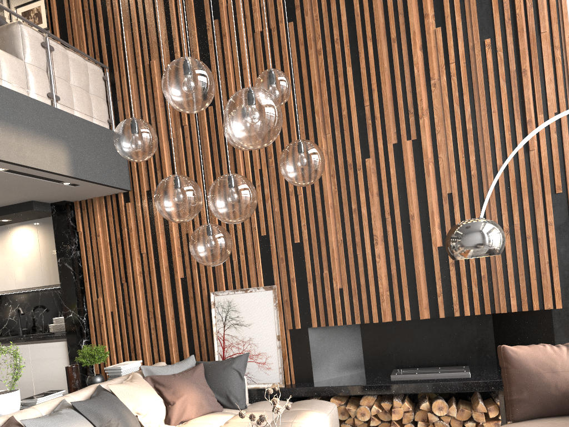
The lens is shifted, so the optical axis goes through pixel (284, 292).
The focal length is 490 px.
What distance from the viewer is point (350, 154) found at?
4.52 meters

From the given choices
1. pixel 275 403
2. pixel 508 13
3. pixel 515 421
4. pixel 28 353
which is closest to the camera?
pixel 275 403

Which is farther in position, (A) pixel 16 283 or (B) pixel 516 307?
(A) pixel 16 283

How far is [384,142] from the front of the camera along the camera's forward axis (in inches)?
175

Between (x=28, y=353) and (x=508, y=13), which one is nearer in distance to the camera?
(x=508, y=13)

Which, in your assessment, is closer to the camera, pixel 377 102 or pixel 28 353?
pixel 377 102

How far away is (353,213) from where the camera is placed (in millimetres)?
4548

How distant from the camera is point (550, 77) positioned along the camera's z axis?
3.99 m

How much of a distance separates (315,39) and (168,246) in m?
2.52

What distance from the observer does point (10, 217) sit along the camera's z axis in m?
5.55

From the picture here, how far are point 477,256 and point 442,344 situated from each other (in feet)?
7.67

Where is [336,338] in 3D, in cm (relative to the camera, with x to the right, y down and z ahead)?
(53, 46, 493)

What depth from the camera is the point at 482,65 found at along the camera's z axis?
13.6 feet

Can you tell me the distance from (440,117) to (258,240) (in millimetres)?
2015

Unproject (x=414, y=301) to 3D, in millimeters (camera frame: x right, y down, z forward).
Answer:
(1189, 81, 4437)

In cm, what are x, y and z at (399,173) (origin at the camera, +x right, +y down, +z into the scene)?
(105, -109, 442)

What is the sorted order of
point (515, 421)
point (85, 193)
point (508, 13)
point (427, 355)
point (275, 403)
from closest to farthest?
point (275, 403), point (515, 421), point (508, 13), point (427, 355), point (85, 193)

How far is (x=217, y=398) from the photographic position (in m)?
4.42

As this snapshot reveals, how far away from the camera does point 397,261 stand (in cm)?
447

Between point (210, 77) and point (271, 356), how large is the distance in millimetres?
3190

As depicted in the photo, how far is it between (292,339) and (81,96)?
10.4ft

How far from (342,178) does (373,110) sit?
0.66 metres

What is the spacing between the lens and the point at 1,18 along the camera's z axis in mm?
3975
